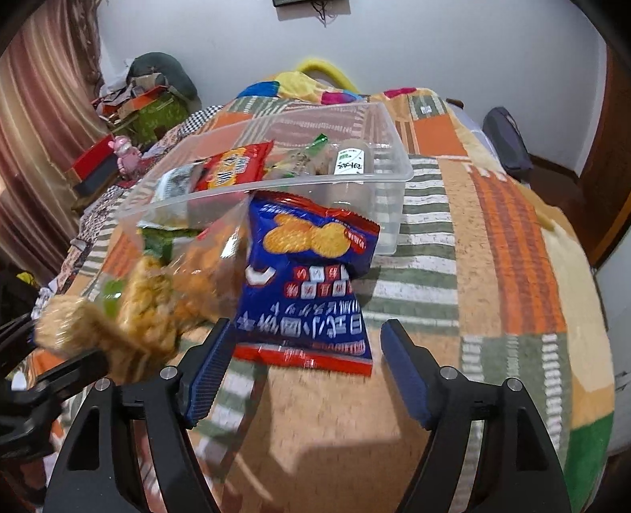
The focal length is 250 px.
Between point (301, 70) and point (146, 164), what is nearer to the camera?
point (146, 164)

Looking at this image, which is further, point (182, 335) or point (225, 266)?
point (182, 335)

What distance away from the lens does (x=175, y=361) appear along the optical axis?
0.486 feet

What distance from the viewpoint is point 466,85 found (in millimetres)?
1010

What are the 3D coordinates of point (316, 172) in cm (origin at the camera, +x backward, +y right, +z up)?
(-19.2, 0.1, 6.8)

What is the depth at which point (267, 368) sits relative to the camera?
0.14m

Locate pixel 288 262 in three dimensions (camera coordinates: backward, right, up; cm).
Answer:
(-12.1, -1.3, -0.3)

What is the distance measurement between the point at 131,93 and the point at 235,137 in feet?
5.56

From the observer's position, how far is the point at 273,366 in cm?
14.0

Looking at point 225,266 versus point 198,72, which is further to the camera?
point 198,72

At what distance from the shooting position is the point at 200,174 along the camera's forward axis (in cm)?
22.2

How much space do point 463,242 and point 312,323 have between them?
138 millimetres

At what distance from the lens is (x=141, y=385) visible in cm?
6.0

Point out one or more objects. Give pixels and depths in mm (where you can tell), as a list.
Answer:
- blue biscuit bag (310, 285): 122 mm
- clear plastic bin (388, 175)
- patchwork quilt (494, 253): 161 mm

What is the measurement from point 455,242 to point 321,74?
1479 millimetres

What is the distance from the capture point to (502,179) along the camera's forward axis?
0.704 ft

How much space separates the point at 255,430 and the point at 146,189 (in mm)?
246

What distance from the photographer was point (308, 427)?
0.11 meters
